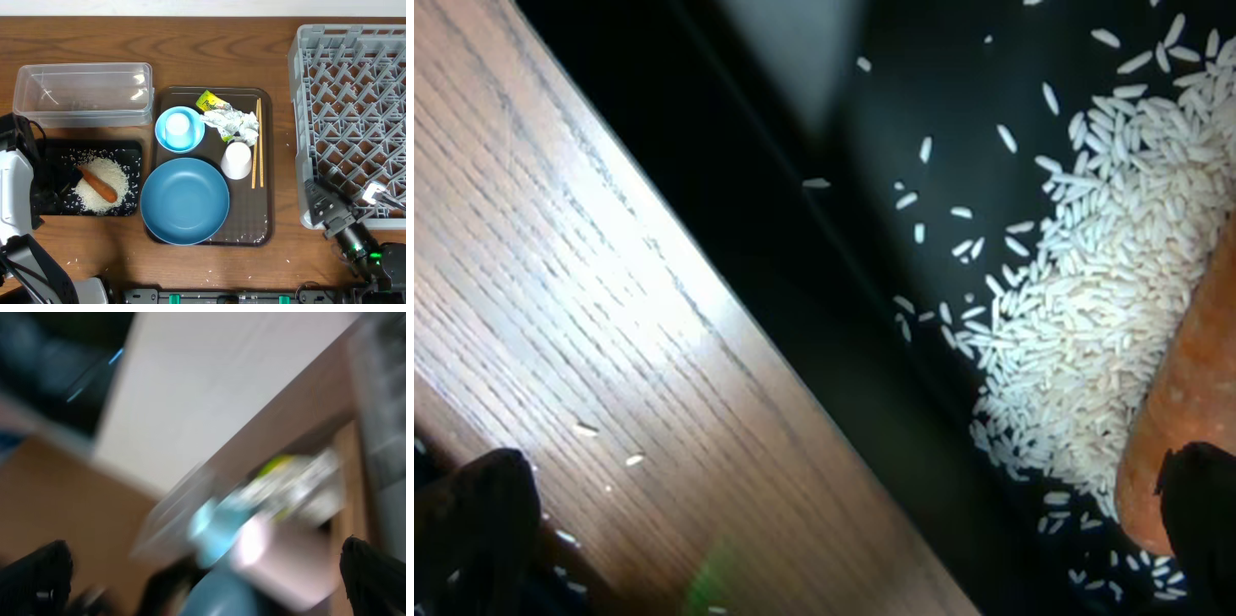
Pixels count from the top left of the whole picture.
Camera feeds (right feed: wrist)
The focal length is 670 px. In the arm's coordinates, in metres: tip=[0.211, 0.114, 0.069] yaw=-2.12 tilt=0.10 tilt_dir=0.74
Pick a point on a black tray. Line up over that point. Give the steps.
Black tray: pixel (738, 104)
Going straight down, the gripper lands at: (871, 254)
Offset right in the picture ≈ -0.032 m
Offset up in the picture ≈ 0.037 m
Picture right, in the arm's axes = (cos(yaw), sin(yaw)) = (cos(-2.12), sin(-2.12)) = (-0.522, -0.853)
Picture up, in the arm's axes = (-sin(yaw), cos(yaw)) = (0.853, -0.522)
Move = offset right × picture right + offset up × picture up = -0.032 × (-0.522, -0.853) + 0.037 × (0.853, -0.522) = (0.048, 0.008) m
Goal = tip + move = (0.211, 0.114) + (0.048, 0.008) = (0.259, 0.122) m
Distance to move = √(0.048² + 0.008²) = 0.049 m
Already lined up (within 0.02 m)? 0.049 ≥ 0.02, so no
